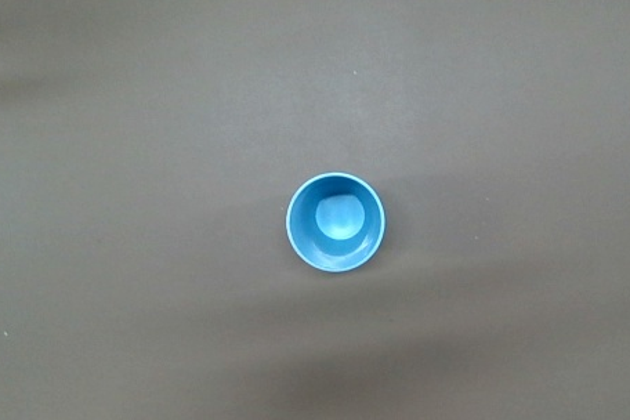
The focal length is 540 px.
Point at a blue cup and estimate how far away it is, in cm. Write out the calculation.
Location: (335, 213)
Edges: (286, 222), (384, 222)
Apparent size = 384 - 286 = 98 px
Physical size ≈ 8.8 cm
Distance from the camera = focal length × physical size / apparent size = 540 × 8.8 / 98 = 48.5 cm
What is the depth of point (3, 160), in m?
0.521
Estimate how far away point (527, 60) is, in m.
0.511
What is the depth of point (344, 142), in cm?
52.2
